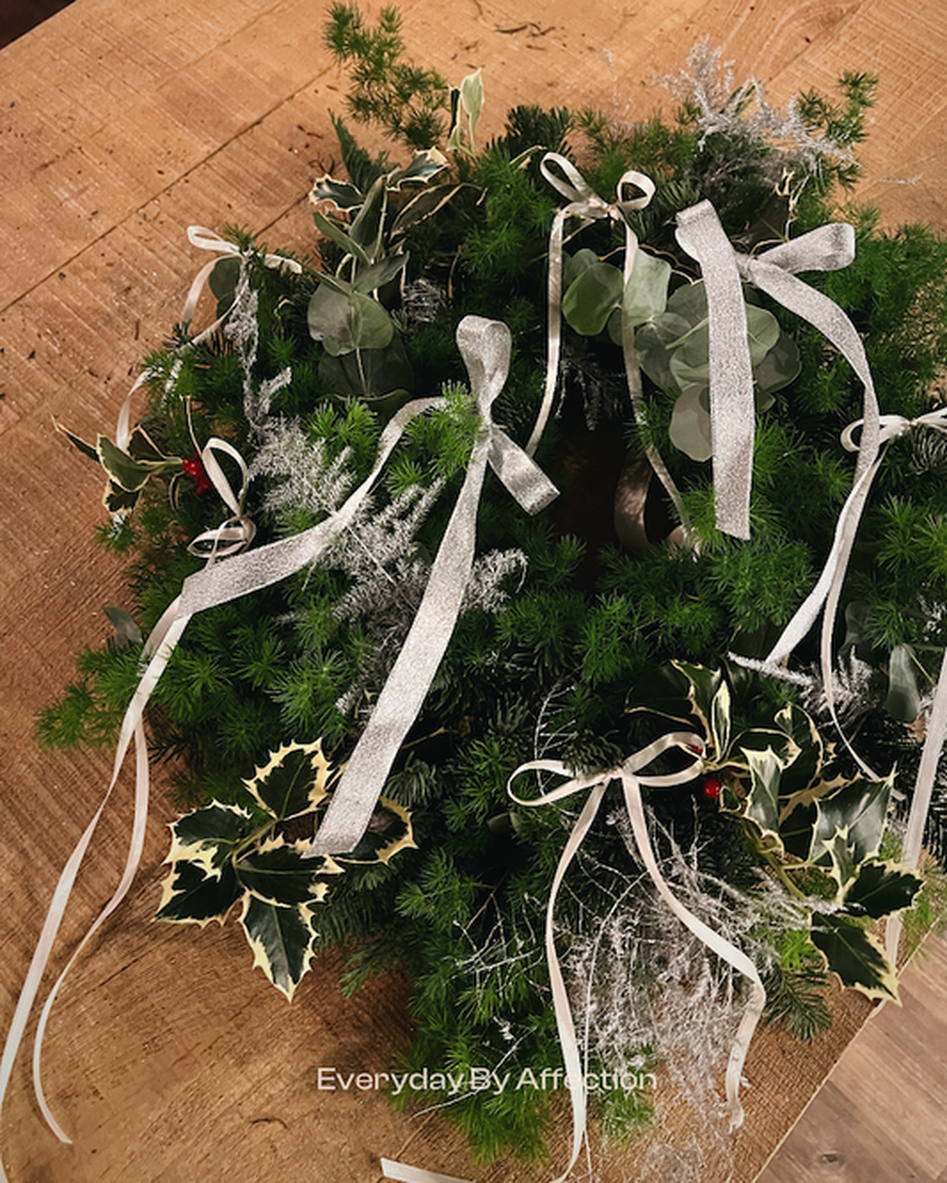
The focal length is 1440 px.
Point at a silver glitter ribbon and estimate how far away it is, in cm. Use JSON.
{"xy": [437, 594], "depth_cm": 75.0}
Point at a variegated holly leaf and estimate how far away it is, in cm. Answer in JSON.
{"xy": [279, 942], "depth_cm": 74.7}
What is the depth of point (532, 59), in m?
1.031
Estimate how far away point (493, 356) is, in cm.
78.9
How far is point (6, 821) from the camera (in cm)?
87.4
